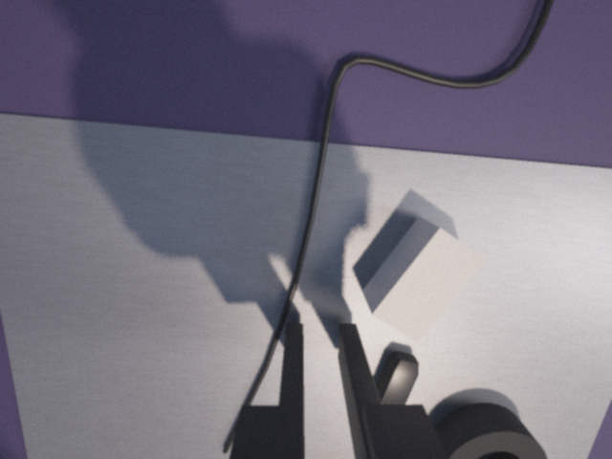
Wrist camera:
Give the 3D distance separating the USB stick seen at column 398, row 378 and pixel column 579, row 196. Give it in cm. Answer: 12.5 cm
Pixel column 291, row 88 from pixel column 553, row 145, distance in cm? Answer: 12.3 cm
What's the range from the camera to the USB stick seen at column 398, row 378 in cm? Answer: 16.1 cm
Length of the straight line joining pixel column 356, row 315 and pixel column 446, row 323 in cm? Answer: 4.8 cm
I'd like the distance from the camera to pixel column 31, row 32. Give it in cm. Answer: 12.8 cm
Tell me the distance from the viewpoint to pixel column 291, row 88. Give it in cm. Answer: 13.6 cm
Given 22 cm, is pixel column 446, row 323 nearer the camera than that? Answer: yes
